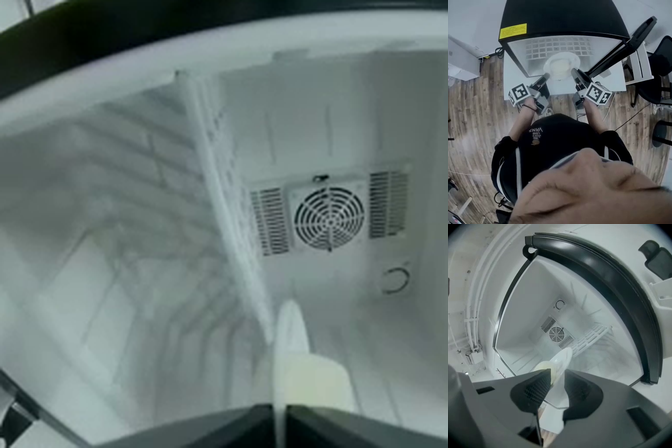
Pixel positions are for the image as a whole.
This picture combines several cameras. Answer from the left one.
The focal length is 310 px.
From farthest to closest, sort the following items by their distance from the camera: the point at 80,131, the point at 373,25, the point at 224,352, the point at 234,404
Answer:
1. the point at 224,352
2. the point at 234,404
3. the point at 80,131
4. the point at 373,25

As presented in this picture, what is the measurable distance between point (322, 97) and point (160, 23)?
9.01 inches

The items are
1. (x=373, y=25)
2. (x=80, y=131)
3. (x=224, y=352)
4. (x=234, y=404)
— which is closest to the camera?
(x=373, y=25)

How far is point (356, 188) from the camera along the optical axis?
31.4 centimetres

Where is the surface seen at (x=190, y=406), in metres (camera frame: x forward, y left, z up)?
(0.353, 0.048, -0.227)

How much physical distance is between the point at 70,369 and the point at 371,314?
379 mm

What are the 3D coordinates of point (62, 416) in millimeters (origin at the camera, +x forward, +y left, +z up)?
(215, 136, -150)

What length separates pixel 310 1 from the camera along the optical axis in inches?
3.01

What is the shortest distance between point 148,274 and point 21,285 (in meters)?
0.19

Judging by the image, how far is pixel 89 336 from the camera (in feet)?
0.90

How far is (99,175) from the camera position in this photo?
0.33m

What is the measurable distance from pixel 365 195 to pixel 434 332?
21.6 cm

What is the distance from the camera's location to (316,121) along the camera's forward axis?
0.944 ft

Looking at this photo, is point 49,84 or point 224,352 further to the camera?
point 224,352

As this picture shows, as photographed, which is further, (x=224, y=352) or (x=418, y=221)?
(x=224, y=352)

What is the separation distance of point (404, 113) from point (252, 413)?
12.01 inches

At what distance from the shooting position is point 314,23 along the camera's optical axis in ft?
0.26

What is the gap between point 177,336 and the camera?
435mm

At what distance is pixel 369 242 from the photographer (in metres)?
0.35

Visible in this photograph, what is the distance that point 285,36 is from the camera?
0.270ft

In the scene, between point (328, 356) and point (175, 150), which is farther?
point (328, 356)

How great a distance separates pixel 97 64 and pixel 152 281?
1.099 feet

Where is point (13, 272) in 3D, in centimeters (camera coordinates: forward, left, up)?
(20.8, 15.4, -3.2)
